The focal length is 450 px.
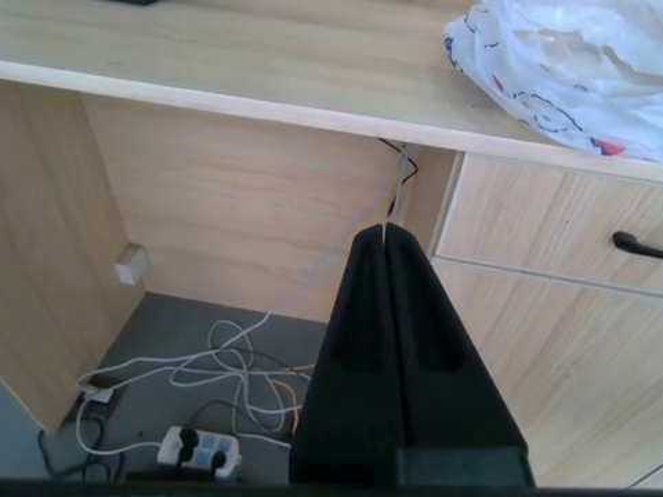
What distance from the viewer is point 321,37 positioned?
51.3 centimetres

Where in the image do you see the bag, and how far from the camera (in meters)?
[629, 69], 0.483 meters

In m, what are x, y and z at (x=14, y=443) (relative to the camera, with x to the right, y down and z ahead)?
(-0.737, 0.456, 1.090)

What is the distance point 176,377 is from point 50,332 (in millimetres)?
319

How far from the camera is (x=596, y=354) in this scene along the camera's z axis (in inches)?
21.15

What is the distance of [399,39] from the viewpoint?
20.90 inches

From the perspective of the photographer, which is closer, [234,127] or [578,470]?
[578,470]

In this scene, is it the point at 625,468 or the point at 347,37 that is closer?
the point at 347,37

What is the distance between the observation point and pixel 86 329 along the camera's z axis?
1144 mm

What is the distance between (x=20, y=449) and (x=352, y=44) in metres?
1.17

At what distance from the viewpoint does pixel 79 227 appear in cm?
105.1

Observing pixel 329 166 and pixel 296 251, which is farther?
pixel 296 251

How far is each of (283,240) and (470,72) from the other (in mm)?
804

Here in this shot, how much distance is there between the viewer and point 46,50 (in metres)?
0.44

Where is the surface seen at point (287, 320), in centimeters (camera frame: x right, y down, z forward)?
(-12.7, 21.3, 133.9)

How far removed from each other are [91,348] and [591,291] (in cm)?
114.7

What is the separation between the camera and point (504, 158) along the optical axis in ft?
1.28

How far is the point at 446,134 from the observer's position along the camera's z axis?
0.38 m
